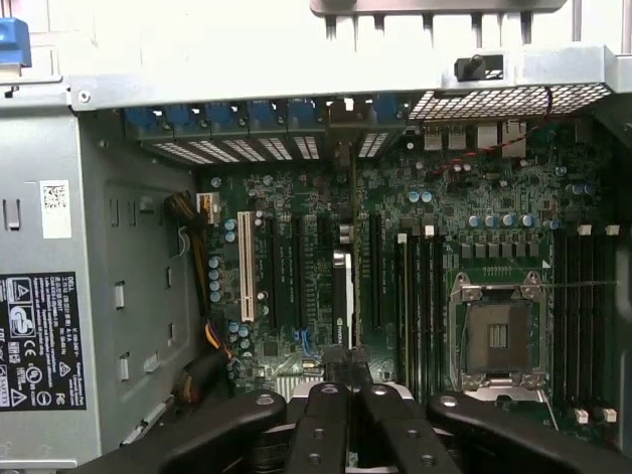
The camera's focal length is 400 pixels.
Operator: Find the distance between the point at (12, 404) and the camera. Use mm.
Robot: 182 millimeters.
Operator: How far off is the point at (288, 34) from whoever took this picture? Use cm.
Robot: 33.1 centimeters.
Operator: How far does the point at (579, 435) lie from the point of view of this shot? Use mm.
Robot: 313 millimeters.
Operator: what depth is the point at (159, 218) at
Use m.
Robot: 0.254 meters.
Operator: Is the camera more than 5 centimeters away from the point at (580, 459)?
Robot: Yes.
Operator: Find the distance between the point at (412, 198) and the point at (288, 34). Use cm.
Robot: 17.2 centimeters.
